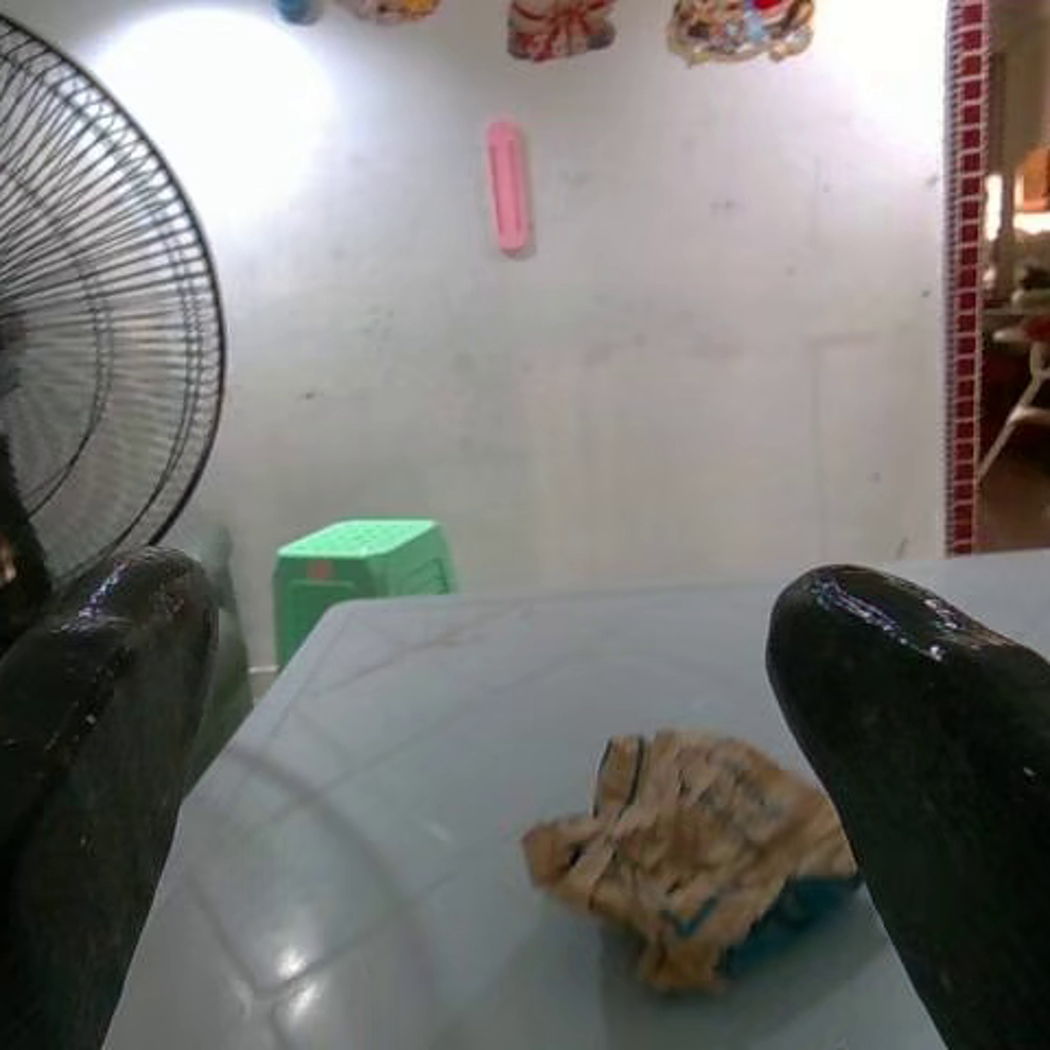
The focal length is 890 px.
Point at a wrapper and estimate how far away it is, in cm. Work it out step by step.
Position in the image: (703, 849)
Opposite edges: (600, 768), (793, 940)
Apparent size = √((793 - 600)² + (940 - 768)²) = 259 px
Real size ≈ 9.9 cm
Depth = focal length · real size / apparent size = 890 · 9.9 / 259 = 34.0 cm
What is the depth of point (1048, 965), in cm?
6.3
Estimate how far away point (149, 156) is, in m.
0.569
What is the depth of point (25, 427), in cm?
64.8
